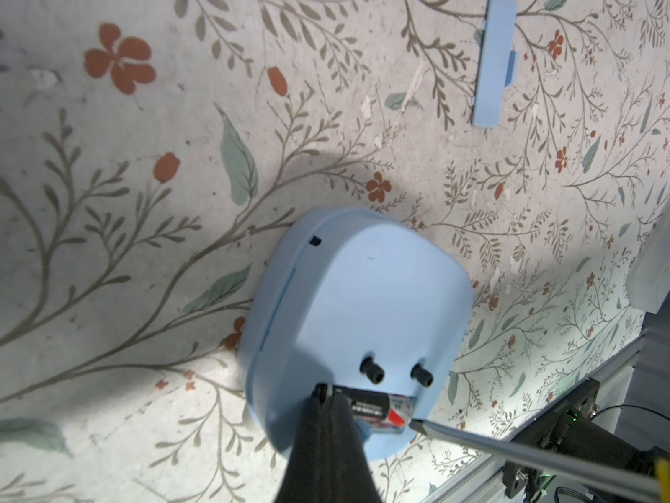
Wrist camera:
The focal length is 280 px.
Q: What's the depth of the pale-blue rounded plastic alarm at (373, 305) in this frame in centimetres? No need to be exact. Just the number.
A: 10
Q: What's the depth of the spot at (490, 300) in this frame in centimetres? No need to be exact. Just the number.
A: 21
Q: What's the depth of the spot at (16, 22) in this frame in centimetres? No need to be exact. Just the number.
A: 7
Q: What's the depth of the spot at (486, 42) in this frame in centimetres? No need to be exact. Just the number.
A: 15
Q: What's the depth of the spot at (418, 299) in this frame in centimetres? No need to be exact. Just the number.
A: 11
